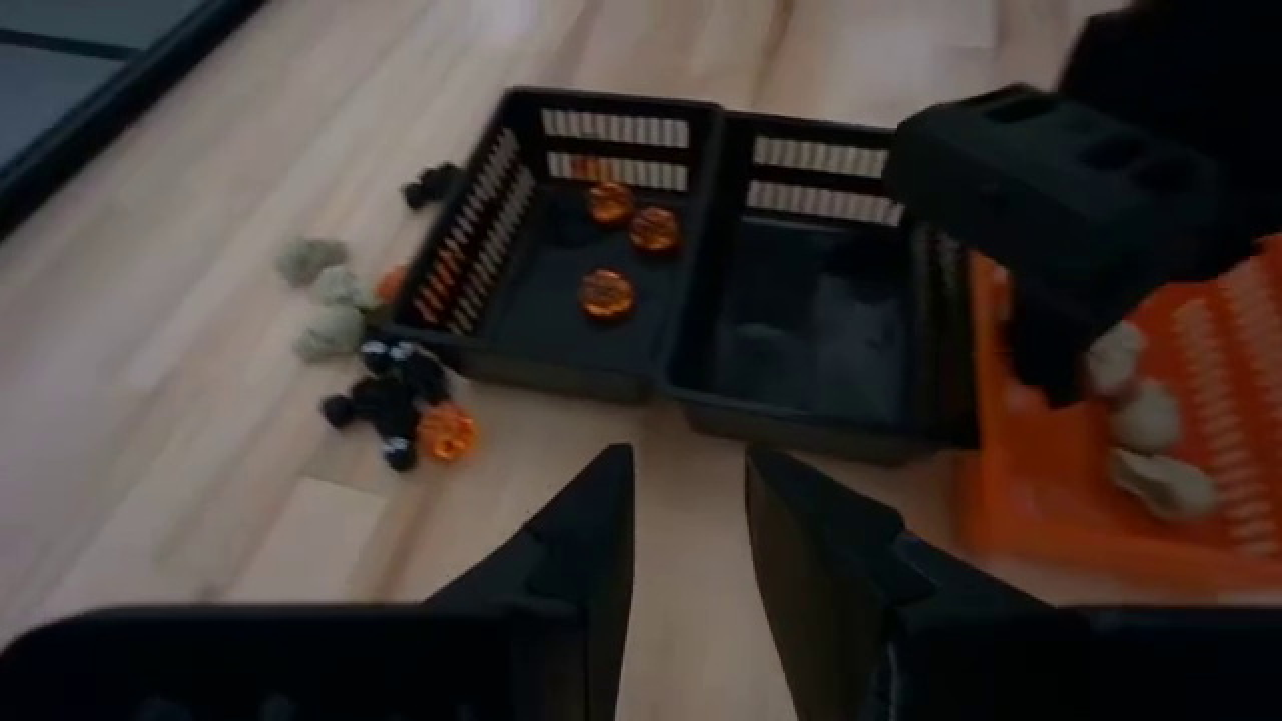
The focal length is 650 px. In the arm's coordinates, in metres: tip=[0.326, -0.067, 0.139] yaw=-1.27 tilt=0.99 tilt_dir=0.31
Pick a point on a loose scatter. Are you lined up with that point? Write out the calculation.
Loose scatter: at (381, 371)
Spot straight below the gripper: (686, 670)
Error right in the image: about -0.136 m
Error up in the image: about 0.127 m
Image right, in the arm's axes = (cos(yaw), sin(yaw)) = (cos(-1.27), sin(-1.27)) = (0.296, -0.955)
Image up, in the arm's axes = (-sin(yaw), cos(yaw)) = (0.955, 0.296)
Move = error right * image right + error up * image up = -0.136 * (0.296, -0.955) + 0.127 * (0.955, 0.296) = (0.081, 0.167) m
Goal = tip + move = (0.326, -0.067) + (0.081, 0.167) = (0.407, 0.100) m
Length of the move = sqrt(0.081^2 + 0.167^2) = 0.186 m
Lined up (within 0.02 m)? 0.186 >= 0.02, so no
